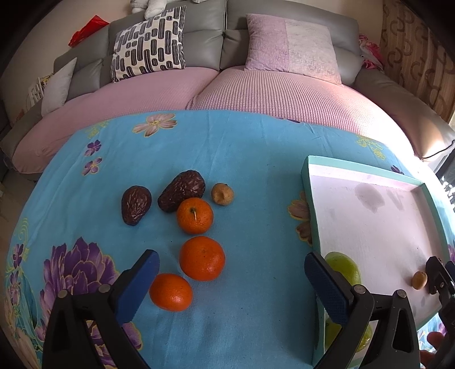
**Determine the physical width of the small brown fruit.**
2.5 cm

**What's the distance to the pink cover from the camera position?**
38.3 cm

